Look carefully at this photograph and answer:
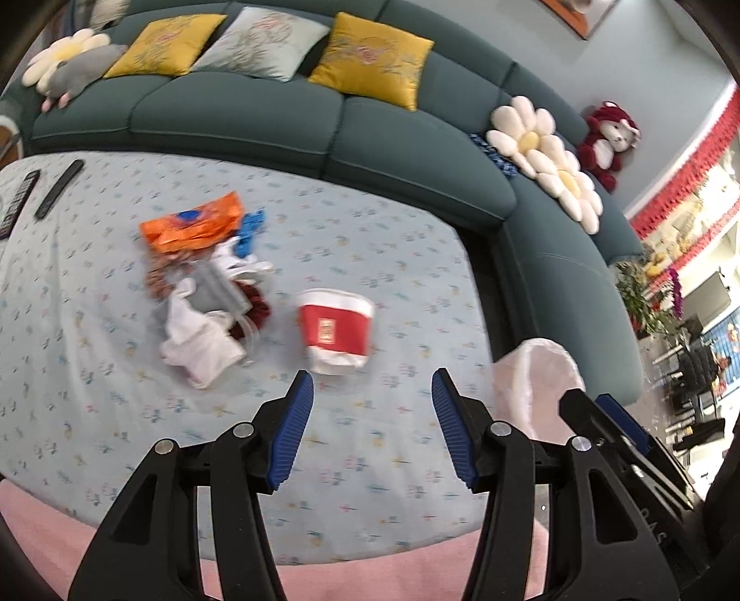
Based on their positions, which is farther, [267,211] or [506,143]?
[506,143]

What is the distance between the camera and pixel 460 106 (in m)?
1.070

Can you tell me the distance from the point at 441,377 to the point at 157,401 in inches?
10.79

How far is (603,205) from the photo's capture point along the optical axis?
115.6 cm

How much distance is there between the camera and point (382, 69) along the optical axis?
82.8cm

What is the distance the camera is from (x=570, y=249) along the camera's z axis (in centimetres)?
85.6

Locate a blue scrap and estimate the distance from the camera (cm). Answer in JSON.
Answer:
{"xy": [250, 229], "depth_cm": 34.4}

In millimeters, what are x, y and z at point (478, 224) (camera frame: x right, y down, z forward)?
(408, -288, 1004)

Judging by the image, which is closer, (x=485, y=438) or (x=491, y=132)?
(x=485, y=438)

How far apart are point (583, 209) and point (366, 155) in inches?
43.86

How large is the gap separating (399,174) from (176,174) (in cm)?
64.0

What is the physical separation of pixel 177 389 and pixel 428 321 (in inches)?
12.96

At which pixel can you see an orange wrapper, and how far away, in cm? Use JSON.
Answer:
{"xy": [192, 227], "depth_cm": 30.8}

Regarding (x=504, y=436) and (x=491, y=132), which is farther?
(x=491, y=132)

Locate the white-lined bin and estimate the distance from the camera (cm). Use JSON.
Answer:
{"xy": [537, 384], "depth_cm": 50.7}

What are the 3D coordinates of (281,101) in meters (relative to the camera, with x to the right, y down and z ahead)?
(-0.276, -0.611, 0.692)

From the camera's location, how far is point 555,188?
1070 mm

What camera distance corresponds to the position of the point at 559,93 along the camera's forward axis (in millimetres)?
1100

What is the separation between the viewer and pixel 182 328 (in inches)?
7.91

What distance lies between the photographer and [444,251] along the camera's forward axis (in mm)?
495

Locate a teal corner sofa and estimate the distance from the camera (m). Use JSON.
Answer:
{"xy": [278, 120], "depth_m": 0.676}

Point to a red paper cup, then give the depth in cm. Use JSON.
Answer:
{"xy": [336, 331], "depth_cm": 30.1}
